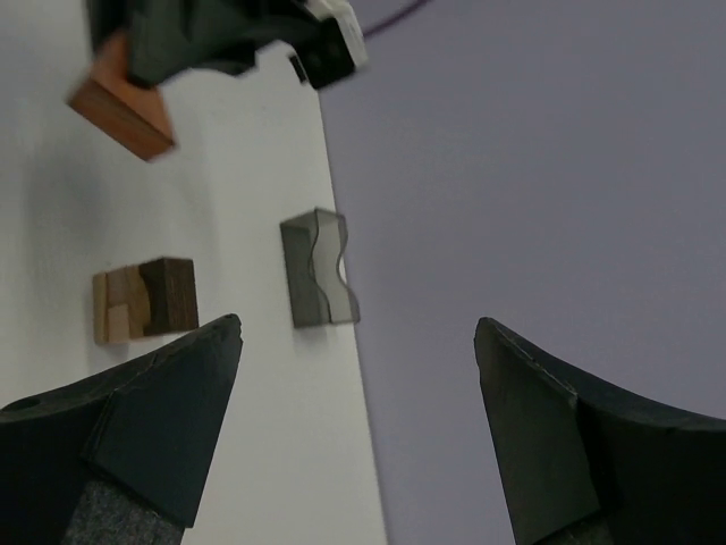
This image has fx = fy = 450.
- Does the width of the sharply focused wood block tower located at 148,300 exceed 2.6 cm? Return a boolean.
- True
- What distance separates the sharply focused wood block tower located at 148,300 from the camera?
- Around 13.8 in
